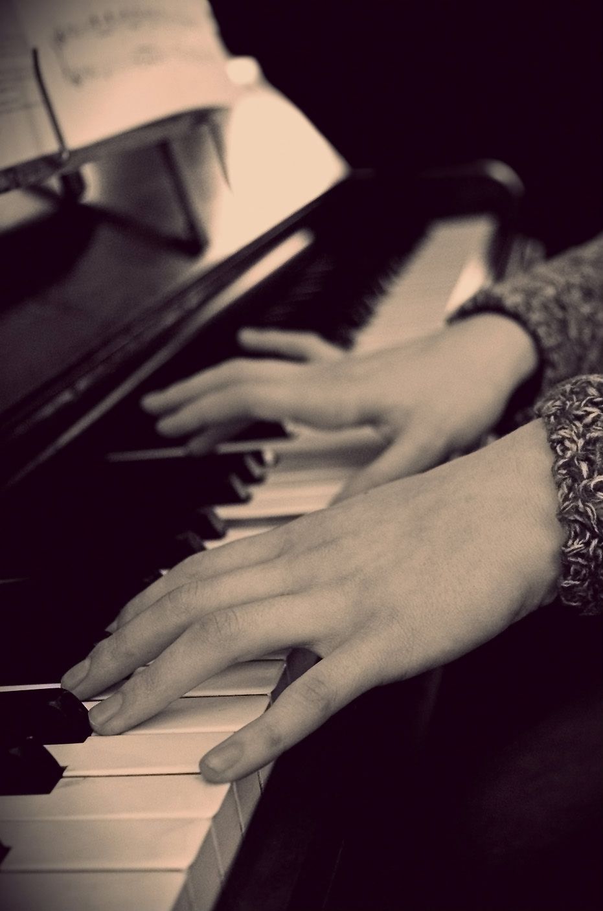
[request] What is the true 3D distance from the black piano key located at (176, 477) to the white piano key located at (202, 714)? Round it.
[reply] About 17 centimetres
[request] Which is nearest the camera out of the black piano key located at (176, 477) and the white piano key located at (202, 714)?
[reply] The white piano key
